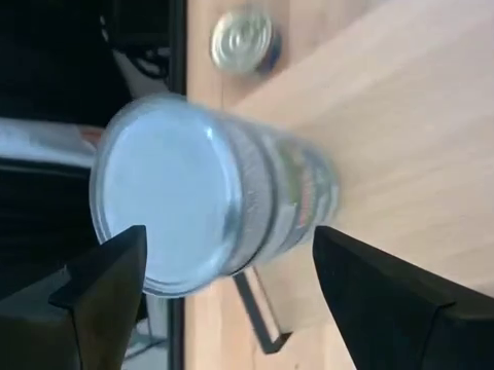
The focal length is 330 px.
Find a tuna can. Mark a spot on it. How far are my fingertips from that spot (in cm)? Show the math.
Where the fingertips would meet: pixel (229, 246), depth ≈ 11.0 cm
Tuna can: pixel (247, 44), depth ≈ 39.9 cm
Forward = object depth − fingertip depth = 39.9 − 11.0 = 28.9 cm
Right of the fingertips ≈ 4.9 cm
Down from the fingertips ≈ -19.2 cm
Straight-line distance = √(forward² + right² + down²) = √(28.9² + 4.9² + (-19.2)²) = 35.0 cm
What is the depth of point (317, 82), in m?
0.254
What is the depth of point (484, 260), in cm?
20.2
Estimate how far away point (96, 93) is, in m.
1.408
